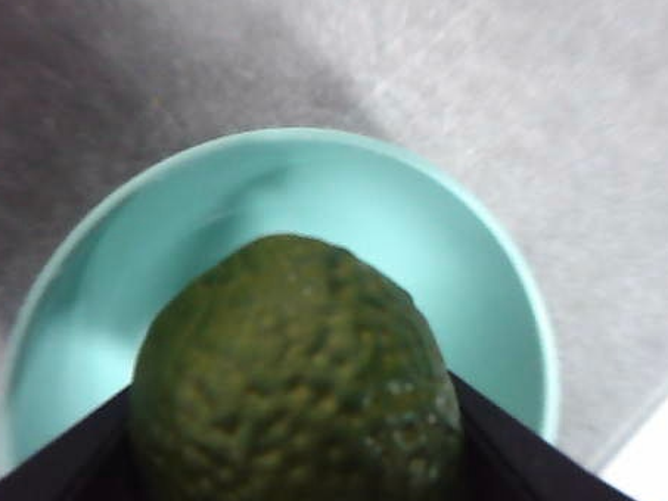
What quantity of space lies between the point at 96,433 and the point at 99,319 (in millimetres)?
70

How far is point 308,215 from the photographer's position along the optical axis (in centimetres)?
18.0

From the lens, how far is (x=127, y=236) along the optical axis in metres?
0.159

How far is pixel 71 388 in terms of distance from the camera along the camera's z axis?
157 millimetres

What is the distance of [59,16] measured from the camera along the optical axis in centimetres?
17.6

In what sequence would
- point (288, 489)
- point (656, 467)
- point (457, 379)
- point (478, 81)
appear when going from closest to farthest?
1. point (288, 489)
2. point (457, 379)
3. point (478, 81)
4. point (656, 467)

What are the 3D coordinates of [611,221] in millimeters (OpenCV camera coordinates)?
(91, -10, 226)

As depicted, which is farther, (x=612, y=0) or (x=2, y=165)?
(x=612, y=0)

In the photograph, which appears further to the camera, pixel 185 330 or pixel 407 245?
pixel 407 245

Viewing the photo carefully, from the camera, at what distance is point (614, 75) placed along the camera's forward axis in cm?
22.1

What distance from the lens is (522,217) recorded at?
217 mm

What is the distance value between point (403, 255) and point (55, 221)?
0.095m

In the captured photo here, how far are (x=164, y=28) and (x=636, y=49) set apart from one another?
15.0cm

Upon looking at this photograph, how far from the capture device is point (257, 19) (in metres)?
0.189

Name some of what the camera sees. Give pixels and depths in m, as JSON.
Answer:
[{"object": "avocado", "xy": [297, 413], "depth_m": 0.082}]

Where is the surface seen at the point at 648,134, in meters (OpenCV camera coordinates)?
(0.103, -0.038, 0.226)

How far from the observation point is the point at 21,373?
13.7 cm

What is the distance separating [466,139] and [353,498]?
0.148 metres
